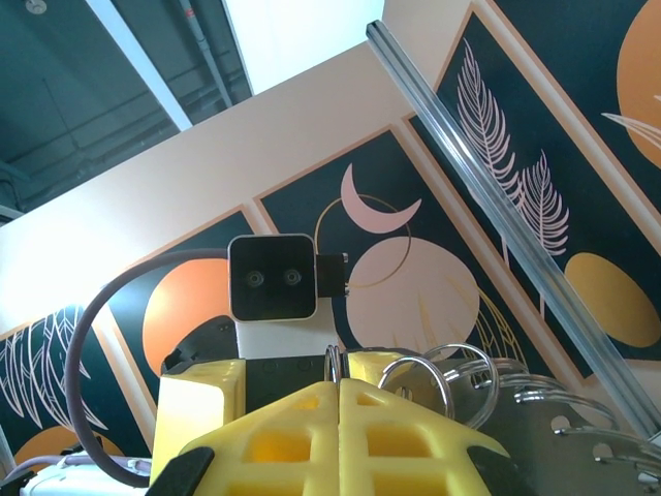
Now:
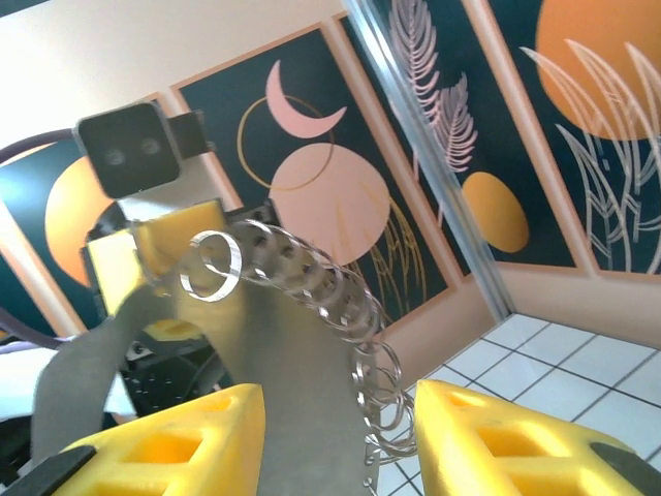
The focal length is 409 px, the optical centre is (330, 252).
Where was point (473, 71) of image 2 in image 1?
[553, 147]
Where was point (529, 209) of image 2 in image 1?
[654, 292]
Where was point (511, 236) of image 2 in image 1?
[638, 326]
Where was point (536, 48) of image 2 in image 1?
[621, 112]
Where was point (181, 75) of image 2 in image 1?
[263, 187]
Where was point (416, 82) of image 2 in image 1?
[494, 166]
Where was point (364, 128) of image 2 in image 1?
[442, 218]
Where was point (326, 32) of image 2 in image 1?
[397, 132]
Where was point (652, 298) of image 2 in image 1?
out of view
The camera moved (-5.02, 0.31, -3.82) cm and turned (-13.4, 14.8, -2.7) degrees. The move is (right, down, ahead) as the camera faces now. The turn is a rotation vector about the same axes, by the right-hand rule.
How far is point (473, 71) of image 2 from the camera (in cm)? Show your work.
Same point in image 1: (553, 147)
Lens distortion: small
Without the rotation = (553, 147) rotated by (13.4, -14.8, 2.7) degrees = (449, 62)
Parallax in x = 449 - 473 = -24 px
Pixels from centre = 449 - 330 = 119 px
Depth = (focal length * move right - pixels from centre * move ahead) / parallax = (409 * (-5.02) - 119 * (-3.82)) / (-24) = (-2053.18 - (-454.58)) / (-24) = -1598.6 / (-24) = 66.6 cm
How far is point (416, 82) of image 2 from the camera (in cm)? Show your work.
Same point in image 1: (494, 166)
Lens distortion: small
Without the rotation = (494, 166) rotated by (13.4, -14.8, 2.7) degrees = (394, 74)
Parallax in x = 394 - 416 = -22 px
Pixels from centre = 394 - 330 = 64 px
Depth = (focal length * move right - pixels from centre * move ahead) / parallax = (409 * (-5.02) - 64 * (-3.82)) / (-22) = (-2053.18 - (-244.48)) / (-22) = -1808.7 / (-22) = 82.2 cm
